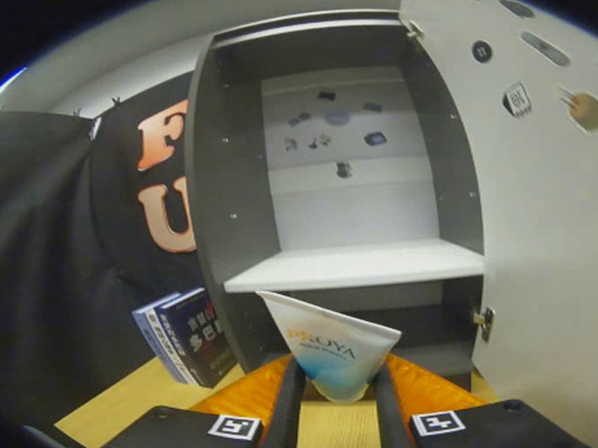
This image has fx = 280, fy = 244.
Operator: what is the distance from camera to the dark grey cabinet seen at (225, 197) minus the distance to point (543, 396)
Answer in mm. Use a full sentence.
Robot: The range offset of the dark grey cabinet seen at (225, 197) beyond point (543, 396) is 283 mm.
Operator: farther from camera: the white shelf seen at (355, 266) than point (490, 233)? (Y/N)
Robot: Y
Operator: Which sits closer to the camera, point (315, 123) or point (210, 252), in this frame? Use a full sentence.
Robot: In the depth comparison of point (315, 123) and point (210, 252), the closer one is point (210, 252).
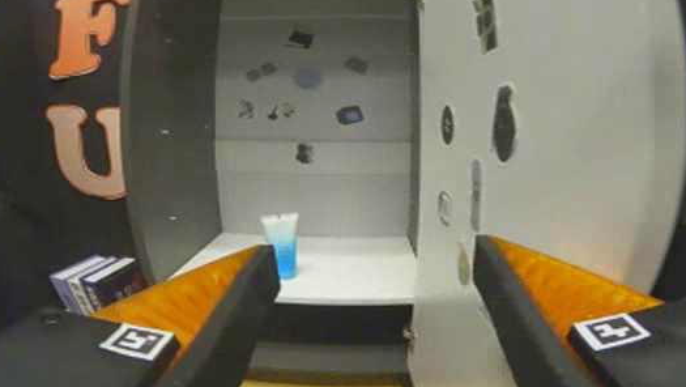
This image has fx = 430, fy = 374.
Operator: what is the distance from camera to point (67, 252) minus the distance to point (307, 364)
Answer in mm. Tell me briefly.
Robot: The range offset of point (67, 252) beyond point (307, 364) is 350 mm.
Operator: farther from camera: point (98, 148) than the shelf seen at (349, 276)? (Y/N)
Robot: Y
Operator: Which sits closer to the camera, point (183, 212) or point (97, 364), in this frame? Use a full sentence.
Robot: In the depth comparison of point (183, 212) and point (97, 364), the closer one is point (97, 364).
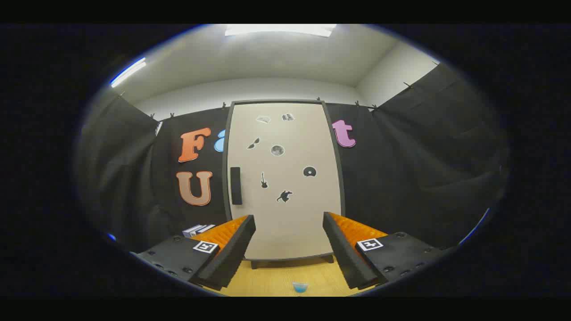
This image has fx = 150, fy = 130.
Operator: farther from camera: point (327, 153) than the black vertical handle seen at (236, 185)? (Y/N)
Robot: Y
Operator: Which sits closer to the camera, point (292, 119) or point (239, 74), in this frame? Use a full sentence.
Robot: In the depth comparison of point (292, 119) and point (239, 74), the closer one is point (292, 119).
